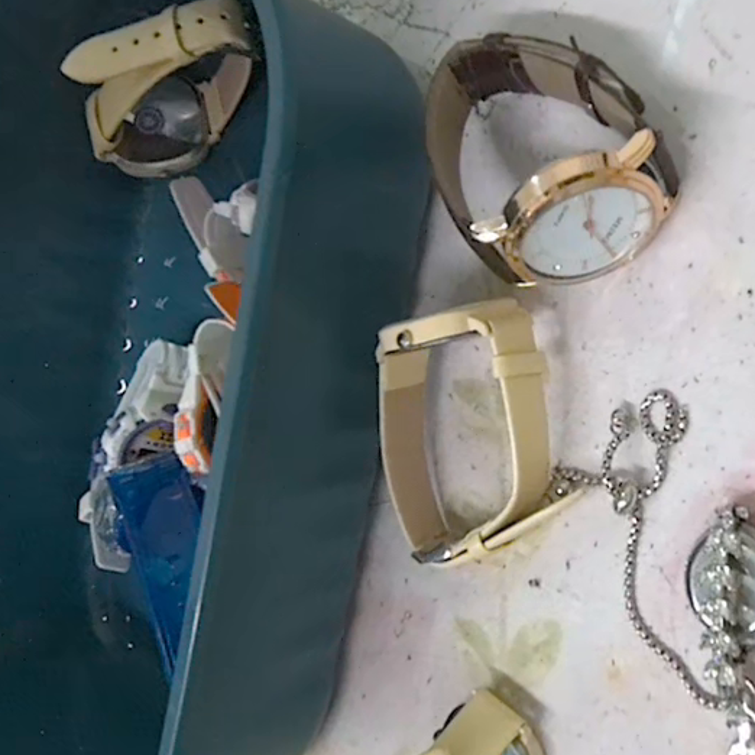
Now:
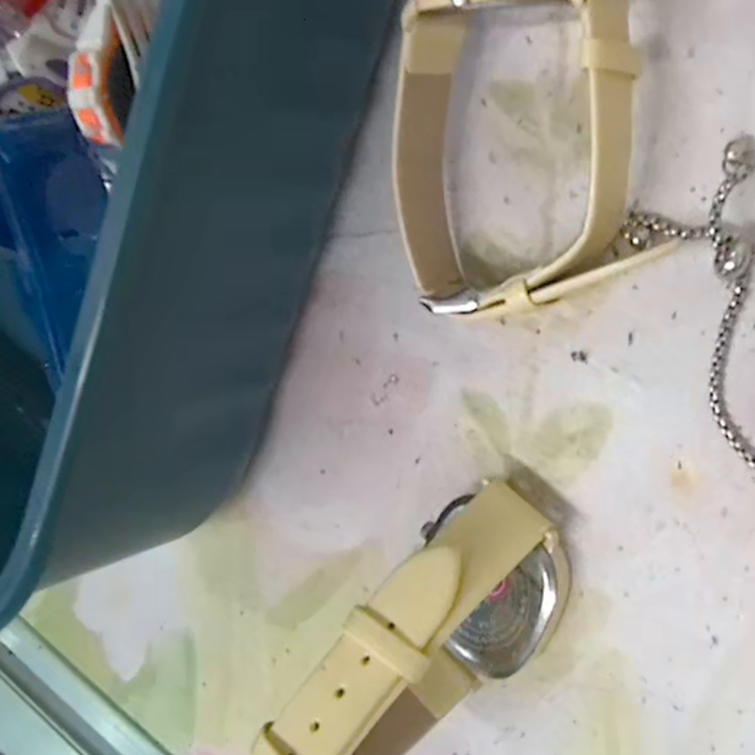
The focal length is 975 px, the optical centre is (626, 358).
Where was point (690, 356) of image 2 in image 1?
[610, 575]
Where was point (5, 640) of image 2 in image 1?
out of view
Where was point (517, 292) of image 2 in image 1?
[474, 542]
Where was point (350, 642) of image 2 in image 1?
out of view
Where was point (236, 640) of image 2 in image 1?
out of view
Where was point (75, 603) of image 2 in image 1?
out of view
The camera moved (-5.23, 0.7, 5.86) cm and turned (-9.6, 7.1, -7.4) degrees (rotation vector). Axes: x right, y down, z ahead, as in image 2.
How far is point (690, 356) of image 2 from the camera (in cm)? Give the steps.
In image 1: (610, 575)
Lens distortion: small, but non-square pixels can throw off triangulation
Depth ≈ 19.5 cm
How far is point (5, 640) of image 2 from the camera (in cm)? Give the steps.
In image 1: out of view, so can't triangulate
Depth ≈ 29.8 cm
